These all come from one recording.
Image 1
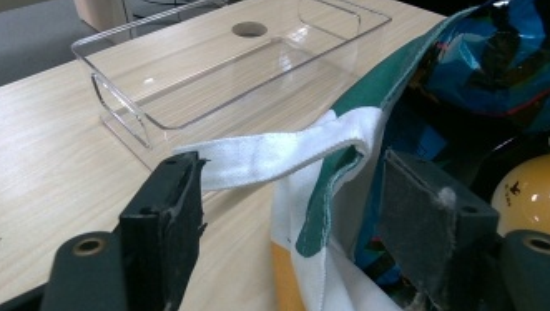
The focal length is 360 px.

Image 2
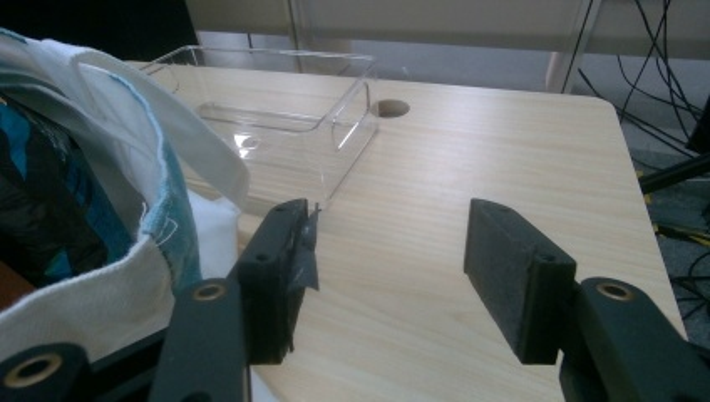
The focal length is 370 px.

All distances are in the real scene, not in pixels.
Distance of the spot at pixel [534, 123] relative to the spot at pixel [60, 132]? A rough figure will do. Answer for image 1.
Roughly 35 centimeters.
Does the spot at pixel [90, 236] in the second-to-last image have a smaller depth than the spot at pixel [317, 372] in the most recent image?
Yes.
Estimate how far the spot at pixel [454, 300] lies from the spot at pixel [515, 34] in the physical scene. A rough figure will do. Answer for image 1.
Roughly 10 centimeters.
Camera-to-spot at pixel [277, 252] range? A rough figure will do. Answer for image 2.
Roughly 7 centimeters.
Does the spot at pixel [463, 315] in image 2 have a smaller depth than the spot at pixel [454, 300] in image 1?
No.
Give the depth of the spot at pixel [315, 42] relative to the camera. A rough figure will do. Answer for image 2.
Roughly 172 centimeters.
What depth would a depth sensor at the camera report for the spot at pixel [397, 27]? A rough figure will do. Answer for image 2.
Roughly 153 centimeters.
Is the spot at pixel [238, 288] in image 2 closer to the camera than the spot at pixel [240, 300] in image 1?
Yes.
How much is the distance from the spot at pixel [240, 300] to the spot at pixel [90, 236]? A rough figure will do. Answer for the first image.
Roughly 18 centimeters.
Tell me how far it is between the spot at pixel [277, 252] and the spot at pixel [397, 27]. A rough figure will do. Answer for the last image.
Roughly 164 centimeters.
